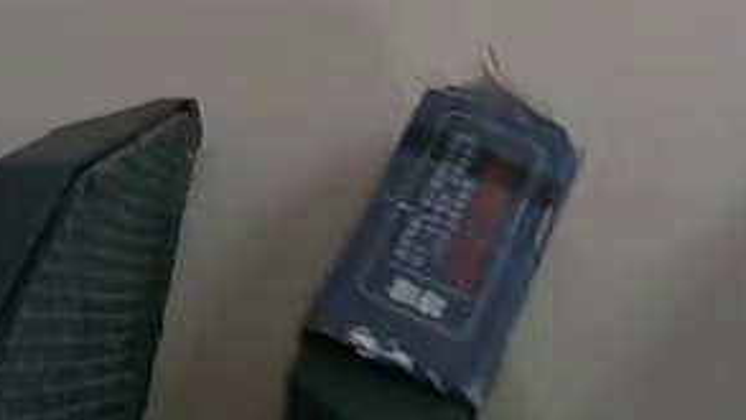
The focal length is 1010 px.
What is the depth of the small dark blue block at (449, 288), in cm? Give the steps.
Real span: about 1.8 cm
Opposite edges: (343, 244), (517, 317)
Span in the image = sqrt((517 - 343)^2 + (317 - 244)^2) = 189 px
Depth = focal length * real span / span in the image = 1010 * 1.8 / 189 = 9.6 cm
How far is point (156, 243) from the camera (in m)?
0.092
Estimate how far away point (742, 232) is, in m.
0.114
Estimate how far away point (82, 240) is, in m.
0.072
